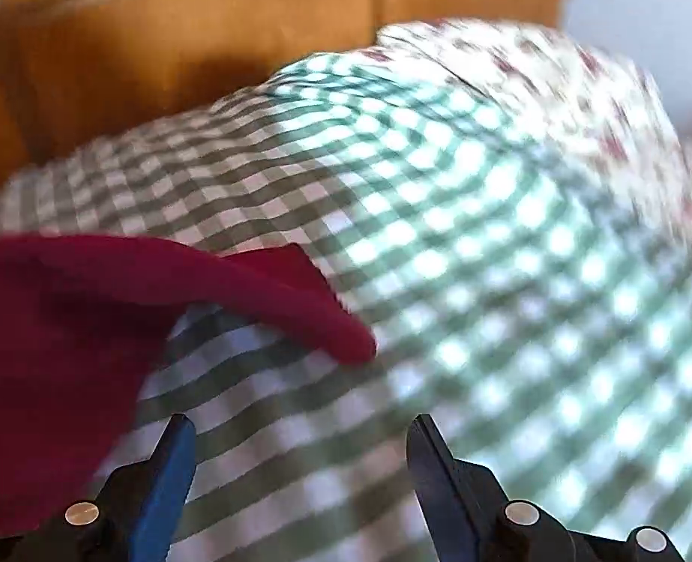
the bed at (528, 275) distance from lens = 25.6 cm.
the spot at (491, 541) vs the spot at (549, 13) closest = The spot at (491, 541).
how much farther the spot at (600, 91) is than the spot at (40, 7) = 12.4 cm.
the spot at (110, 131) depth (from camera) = 41.6 cm.
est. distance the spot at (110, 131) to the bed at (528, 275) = 40.9 cm.
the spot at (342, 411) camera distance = 18.6 cm.
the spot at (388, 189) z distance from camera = 30.4 cm.
